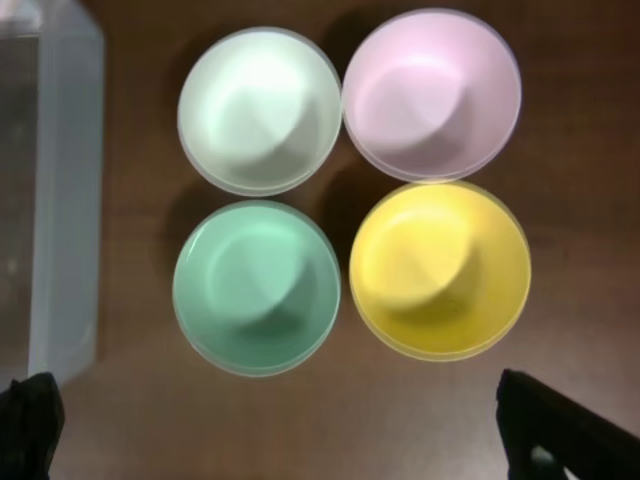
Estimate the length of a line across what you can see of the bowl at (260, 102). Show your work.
Actual span ≈ 12.1 cm
Edge pixels: (179, 112), (340, 112)
Apparent span = 340 − 179 = 161 px
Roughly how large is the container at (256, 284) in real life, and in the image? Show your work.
Actual span ≈ 12.3 cm
Edge pixels: (218, 366), (296, 211)
Apparent span = √((296 − 218)² + (366 − 211)²) = 174 px
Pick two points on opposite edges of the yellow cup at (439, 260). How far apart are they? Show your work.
Actual span ≈ 12.1 cm
Edge pixels: (433, 185), (447, 360)
Apparent span = √((447 − 433)² + (360 − 185)²) = 176 px
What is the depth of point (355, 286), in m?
0.301
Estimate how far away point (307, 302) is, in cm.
34.6
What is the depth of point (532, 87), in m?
0.335
